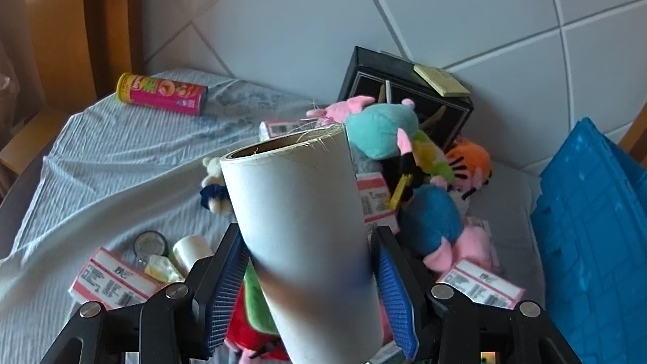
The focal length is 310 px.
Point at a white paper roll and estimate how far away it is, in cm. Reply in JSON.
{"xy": [296, 201], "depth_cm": 9.3}
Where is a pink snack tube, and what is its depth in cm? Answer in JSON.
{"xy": [135, 89], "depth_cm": 58.8}
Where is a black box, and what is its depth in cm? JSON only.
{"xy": [442, 116], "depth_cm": 62.9}
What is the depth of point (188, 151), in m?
0.572
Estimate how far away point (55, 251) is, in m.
0.345
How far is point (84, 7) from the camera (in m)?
0.547
